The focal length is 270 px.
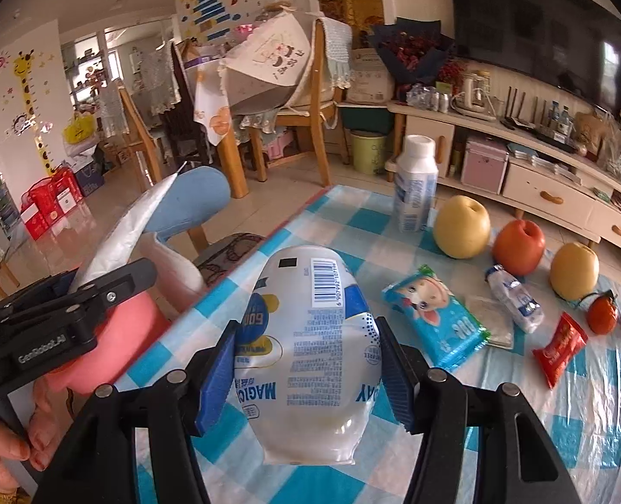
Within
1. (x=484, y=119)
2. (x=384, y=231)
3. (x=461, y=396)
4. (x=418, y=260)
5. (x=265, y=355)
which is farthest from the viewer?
(x=484, y=119)

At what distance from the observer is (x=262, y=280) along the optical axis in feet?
0.367

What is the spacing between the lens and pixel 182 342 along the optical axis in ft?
0.817

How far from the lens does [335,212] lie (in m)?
0.415

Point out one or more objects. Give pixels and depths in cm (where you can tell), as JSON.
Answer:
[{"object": "apple", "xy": [518, 247], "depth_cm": 25.4}, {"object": "checked table", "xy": [570, 428]}, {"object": "white bottle", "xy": [415, 191], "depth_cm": 31.6}, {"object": "blue-backed chair", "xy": [195, 199], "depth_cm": 59.3}, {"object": "blue snack packet", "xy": [436, 316], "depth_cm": 22.3}, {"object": "red wrapper", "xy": [561, 346]}]

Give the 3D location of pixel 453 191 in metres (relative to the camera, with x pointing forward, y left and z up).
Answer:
(1.234, -0.755, 0.321)

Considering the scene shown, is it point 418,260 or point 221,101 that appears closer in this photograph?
point 418,260

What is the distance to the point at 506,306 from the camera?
22.9 cm

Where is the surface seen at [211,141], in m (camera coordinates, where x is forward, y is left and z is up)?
(1.171, 0.490, 0.555)

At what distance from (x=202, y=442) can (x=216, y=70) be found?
122.5 centimetres

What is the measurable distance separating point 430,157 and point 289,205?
1069 mm

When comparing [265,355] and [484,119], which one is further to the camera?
[484,119]

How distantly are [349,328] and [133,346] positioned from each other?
0.270 m

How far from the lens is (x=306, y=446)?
7.5 centimetres

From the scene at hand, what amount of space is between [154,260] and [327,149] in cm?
158.8

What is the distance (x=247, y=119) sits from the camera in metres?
1.266

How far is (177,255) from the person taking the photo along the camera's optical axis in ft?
1.119

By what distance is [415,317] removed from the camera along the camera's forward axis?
22.6 cm
